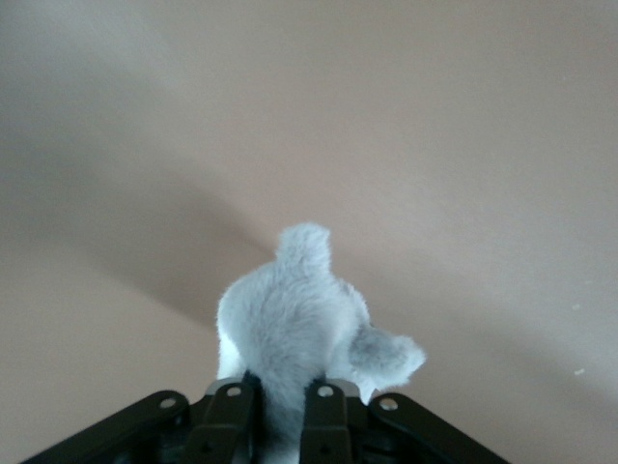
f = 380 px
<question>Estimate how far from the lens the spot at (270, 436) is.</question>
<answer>Approx. 12.0 centimetres.</answer>
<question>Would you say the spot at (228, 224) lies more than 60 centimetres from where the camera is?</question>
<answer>No.</answer>
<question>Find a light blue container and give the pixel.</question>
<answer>I can't tell, because I don't see any light blue container.</answer>
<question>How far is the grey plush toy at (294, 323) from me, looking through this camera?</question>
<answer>Approx. 13.1 centimetres.</answer>
